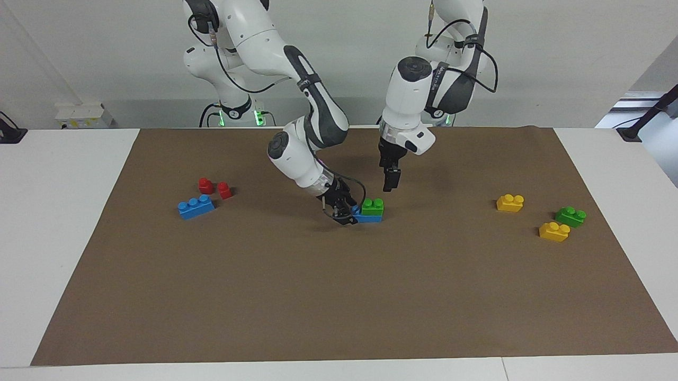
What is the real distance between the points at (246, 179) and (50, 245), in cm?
58.0
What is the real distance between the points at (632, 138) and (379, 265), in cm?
114.0
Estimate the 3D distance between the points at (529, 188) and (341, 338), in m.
0.79
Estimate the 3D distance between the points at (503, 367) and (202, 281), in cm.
79.7
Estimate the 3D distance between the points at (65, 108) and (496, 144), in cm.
223.8
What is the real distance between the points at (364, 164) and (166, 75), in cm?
128.0
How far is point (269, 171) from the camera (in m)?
1.12
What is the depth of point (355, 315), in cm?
84.6
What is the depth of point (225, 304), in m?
0.86
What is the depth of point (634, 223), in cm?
103.5
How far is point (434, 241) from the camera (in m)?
0.98
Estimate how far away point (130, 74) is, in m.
1.71
